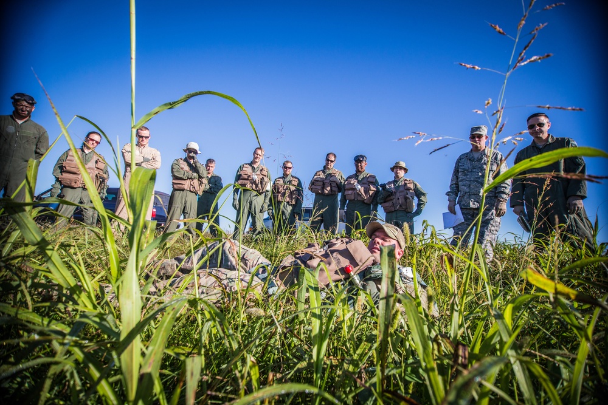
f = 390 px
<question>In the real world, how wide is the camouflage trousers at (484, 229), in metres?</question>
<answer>approximately 0.48 metres</answer>
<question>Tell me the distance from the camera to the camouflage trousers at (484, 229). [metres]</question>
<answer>approximately 3.95 metres</answer>
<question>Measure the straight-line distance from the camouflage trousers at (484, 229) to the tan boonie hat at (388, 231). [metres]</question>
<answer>approximately 1.73 metres</answer>
